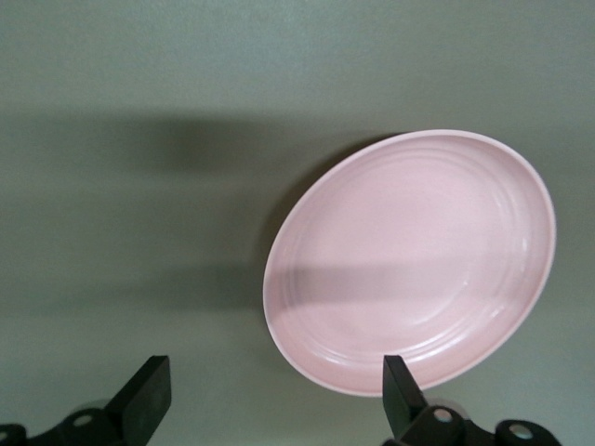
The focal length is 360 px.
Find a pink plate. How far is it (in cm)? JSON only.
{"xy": [409, 260], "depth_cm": 25.1}
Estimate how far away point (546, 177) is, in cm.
24.4
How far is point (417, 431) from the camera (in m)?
0.096
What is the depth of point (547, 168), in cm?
24.1
